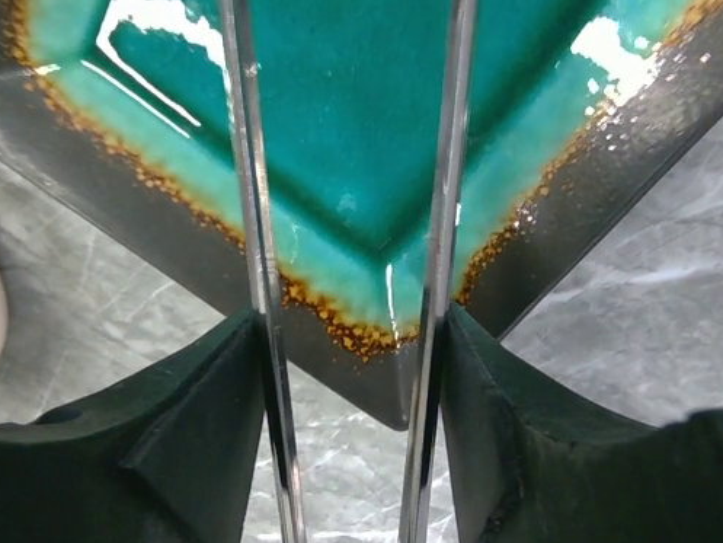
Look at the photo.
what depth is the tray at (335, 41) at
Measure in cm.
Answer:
17.0 centimeters, roughly.
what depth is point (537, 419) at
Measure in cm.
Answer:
7.3 centimeters, roughly.
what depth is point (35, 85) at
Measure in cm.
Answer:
18.6 centimeters, roughly.
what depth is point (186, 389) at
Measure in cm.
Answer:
8.9 centimeters, roughly.
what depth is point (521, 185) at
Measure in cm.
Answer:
17.3 centimeters, roughly.
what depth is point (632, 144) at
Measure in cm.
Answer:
15.9 centimeters, roughly.
